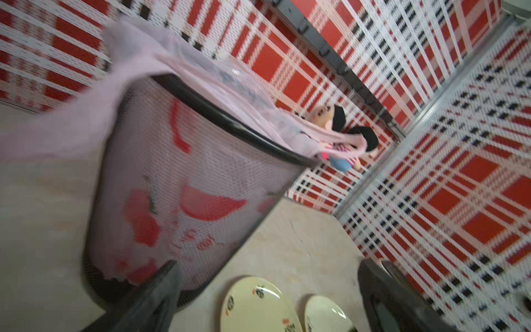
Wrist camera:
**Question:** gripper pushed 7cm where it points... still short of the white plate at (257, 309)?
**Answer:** Yep.

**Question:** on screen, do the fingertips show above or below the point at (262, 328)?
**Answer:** Above.

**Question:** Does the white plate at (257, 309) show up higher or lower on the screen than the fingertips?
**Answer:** Lower.

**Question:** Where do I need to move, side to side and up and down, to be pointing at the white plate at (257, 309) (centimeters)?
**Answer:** Left 1.9cm, down 26.0cm.

